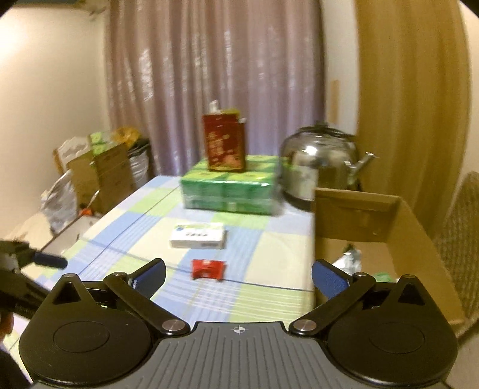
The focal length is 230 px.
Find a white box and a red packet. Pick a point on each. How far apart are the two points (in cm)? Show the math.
White box: at (198, 239), depth: about 48.7 cm
Red packet: at (207, 268), depth: about 41.4 cm
Offset across the image: about 5.4 cm
Depth offset = 48.7 - 41.4 = 7.3 cm
Distance = sqrt(offset across the image^2 + depth offset^2) = sqrt(5.4^2 + 7.3^2) = 9.1 cm
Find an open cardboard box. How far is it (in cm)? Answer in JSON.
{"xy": [419, 239], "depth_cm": 29.9}
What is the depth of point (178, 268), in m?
0.442
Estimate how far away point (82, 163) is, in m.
1.067
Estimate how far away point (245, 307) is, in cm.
35.4
